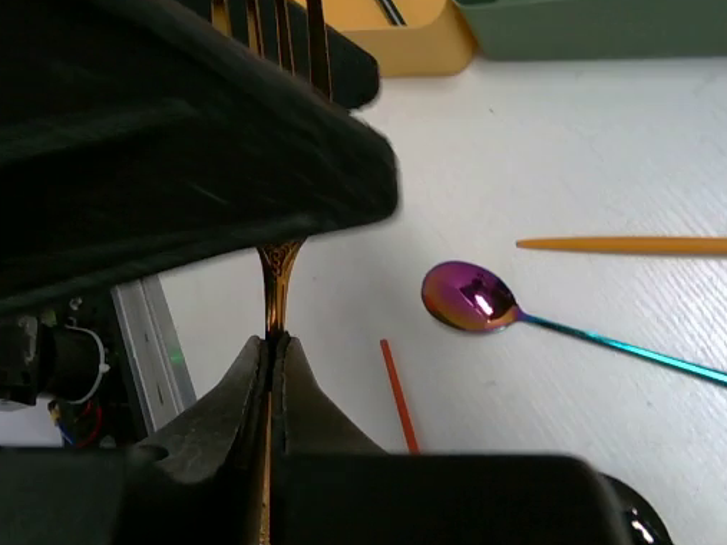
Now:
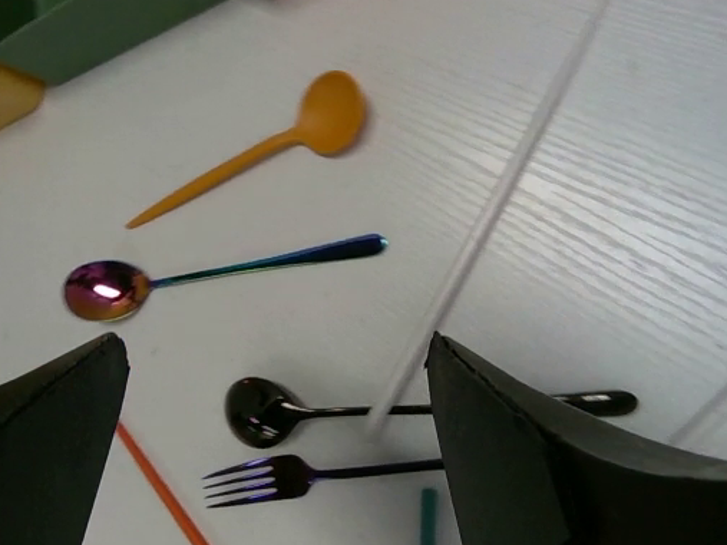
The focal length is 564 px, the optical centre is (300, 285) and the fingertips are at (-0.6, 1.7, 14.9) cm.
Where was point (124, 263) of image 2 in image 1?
[501, 280]
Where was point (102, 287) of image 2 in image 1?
[481, 299]
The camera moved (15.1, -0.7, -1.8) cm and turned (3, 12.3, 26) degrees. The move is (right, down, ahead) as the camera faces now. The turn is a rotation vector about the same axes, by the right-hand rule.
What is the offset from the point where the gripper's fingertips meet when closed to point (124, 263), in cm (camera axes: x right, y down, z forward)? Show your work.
In image 1: (501, 280)
Lens distortion: small
Without the rotation = (501, 280) rotated by (-3, -12.3, -26) degrees = (361, 251)
Shift in x = 361 - 124 = 237 px
Pixels from centre = 361 - 300 = 61 px
Depth = (focal length × move right - pixels from centre × move ahead) / shift = (564 × 15.1 - 61 × (-1.8)) / 237 = (8516.4 - (-109.8)) / 237 = 8626.2 / 237 = 36.4 cm
Right of the camera = (x - centre x) × depth / focal length = (124 - 300) × 36.4 / 564 = -11.4 cm
Down from the camera = (y - centre y) × depth / focal length = (263 - 285) × 36.4 / 564 = -1.4 cm
Offset = (right, down, depth) - fingertips = (-11.4, -1.4, 36.4) - (-0.6, 1.7, 14.9) = (-10.8, -3.1, 21.5) cm
Would the fingertips close on that exact spot? no
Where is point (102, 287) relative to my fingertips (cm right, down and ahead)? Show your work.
In image 1: (481, 299)
Lens distortion: small
Without the rotation = (481, 299) rotated by (-3, -12.3, -26) degrees = (353, 275)
Shift in x = 353 - 102 = 251 px
Pixels from centre = 353 - 300 = 53 px
Depth = (focal length × move right - pixels from centre × move ahead) / shift = (564 × 15.1 - 53 × (-1.8)) / 251 = (8516.4 - (-95.4)) / 251 = 8611.8 / 251 = 34.3 cm
Right of the camera = (x - centre x) × depth / focal length = (102 - 300) × 34.3 / 564 = -12.0 cm
Down from the camera = (y - centre y) × depth / focal length = (287 - 285) × 34.3 / 564 = 0.1 cm
Offset = (right, down, depth) - fingertips = (-12.0, 0.1, 34.3) - (-0.6, 1.7, 14.9) = (-11.4, -1.6, 19.4) cm
Would the fingertips close on that exact spot? no
